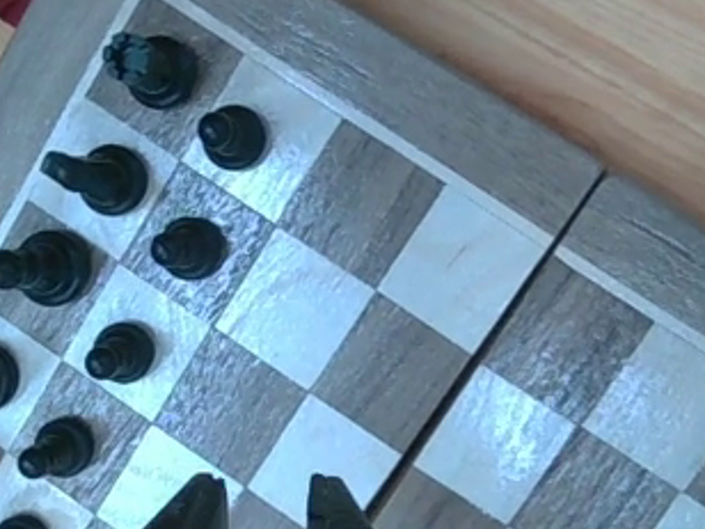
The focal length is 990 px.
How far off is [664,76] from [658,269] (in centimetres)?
5.6

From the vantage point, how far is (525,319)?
9.46 inches

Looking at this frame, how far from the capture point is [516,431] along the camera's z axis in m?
0.242

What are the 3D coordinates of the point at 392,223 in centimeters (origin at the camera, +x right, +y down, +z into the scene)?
(0.9, -1.0, 24.4)

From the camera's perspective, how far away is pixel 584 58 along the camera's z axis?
265mm

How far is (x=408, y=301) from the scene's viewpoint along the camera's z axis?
24.4 centimetres

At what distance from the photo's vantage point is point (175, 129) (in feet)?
0.822

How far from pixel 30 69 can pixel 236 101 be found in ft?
0.182

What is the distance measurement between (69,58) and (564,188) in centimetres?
12.8

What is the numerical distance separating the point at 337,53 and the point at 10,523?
149 mm

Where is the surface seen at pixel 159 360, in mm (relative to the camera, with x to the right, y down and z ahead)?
(-50, 25, 253)

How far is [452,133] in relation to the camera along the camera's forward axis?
24.2 cm

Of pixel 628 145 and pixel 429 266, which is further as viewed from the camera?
pixel 628 145

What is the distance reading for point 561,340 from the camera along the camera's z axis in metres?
0.240

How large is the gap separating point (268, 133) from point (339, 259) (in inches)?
1.40

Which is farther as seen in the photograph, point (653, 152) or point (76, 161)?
point (653, 152)

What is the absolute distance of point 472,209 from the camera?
24.1cm

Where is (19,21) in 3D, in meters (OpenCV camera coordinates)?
(-0.086, -0.062, 0.256)

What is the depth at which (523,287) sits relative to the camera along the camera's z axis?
0.242m

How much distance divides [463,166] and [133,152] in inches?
3.26
